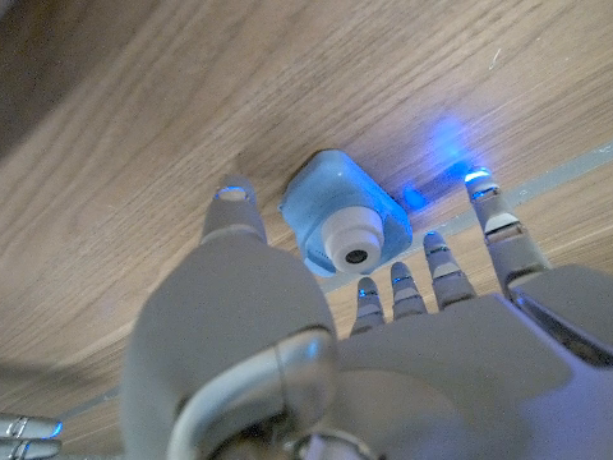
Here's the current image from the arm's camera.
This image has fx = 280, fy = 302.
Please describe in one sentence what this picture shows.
A grey robotic hand with blue-lit fingertips is positioned around a light blue object with a white cylindrical part, which rests on a wood-grain surface.

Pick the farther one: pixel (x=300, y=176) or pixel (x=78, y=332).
pixel (x=78, y=332)

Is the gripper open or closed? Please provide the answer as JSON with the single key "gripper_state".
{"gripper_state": "open"}

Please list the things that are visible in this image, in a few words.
Robotic hand, blue and white object, wood-grain surface

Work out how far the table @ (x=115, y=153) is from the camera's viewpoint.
6.4 inches

